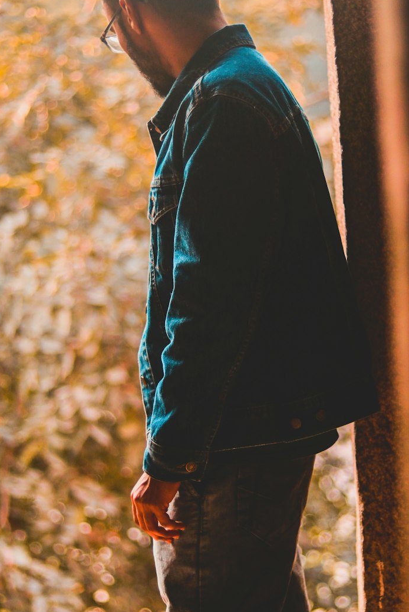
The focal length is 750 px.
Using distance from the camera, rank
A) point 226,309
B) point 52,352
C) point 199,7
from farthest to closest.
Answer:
point 52,352
point 199,7
point 226,309

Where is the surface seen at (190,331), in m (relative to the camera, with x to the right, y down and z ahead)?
(-0.02, 0.04, 1.02)

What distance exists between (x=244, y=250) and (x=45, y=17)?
6.66 ft

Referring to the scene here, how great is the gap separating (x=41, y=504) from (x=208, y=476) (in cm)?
131

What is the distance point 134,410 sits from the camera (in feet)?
8.00

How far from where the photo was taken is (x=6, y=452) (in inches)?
91.6

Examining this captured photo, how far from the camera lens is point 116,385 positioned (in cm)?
236

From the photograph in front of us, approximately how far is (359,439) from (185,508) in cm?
40

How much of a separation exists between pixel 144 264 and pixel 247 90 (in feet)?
4.28

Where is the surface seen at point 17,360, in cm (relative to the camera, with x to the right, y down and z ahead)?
(-60, 18, 241)

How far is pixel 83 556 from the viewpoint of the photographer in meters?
2.44

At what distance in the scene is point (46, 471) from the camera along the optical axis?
2441mm

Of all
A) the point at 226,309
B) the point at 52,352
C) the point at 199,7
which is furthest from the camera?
the point at 52,352

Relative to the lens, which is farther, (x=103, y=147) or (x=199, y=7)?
(x=103, y=147)

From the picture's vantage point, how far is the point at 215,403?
1.03 metres

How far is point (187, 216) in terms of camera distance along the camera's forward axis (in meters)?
1.04

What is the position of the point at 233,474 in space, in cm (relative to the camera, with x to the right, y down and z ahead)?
(4, 25, 112)

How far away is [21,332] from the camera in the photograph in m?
2.39

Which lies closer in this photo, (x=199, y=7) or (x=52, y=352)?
(x=199, y=7)

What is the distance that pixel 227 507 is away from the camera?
112 cm

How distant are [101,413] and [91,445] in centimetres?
25

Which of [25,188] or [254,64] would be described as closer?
[254,64]

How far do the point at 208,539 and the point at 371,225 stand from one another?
0.61m
